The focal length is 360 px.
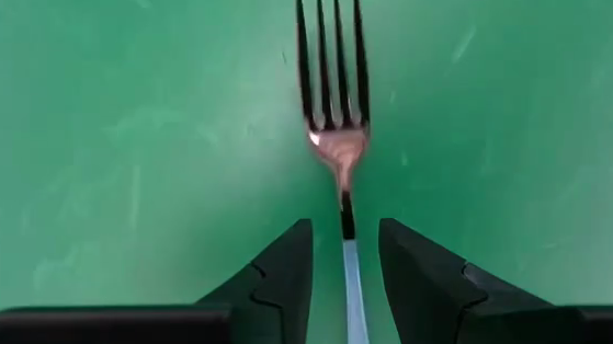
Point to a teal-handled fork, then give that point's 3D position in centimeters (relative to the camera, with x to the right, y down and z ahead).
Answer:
[338, 137], at (1.1, -1.2, 12.0)

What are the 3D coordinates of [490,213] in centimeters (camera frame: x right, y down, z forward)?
(6.4, 1.4, 12.2)

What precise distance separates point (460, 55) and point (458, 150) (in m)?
0.03

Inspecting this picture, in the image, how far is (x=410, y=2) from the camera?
0.12m

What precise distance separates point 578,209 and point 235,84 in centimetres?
12.7

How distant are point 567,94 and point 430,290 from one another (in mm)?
96

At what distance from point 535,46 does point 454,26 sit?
2.9 centimetres

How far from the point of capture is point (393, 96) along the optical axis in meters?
0.12

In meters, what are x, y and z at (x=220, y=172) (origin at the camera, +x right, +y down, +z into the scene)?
(-0.030, 0.000, 0.126)

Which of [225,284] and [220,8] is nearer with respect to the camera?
[225,284]

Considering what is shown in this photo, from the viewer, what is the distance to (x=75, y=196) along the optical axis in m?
0.13

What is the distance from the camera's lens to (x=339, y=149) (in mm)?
120

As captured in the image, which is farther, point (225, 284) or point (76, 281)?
point (76, 281)

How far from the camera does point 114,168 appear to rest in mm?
128

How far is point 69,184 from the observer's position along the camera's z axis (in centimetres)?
12.9

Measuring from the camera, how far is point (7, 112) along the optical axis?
0.13 metres

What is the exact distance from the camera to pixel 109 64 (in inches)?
4.98
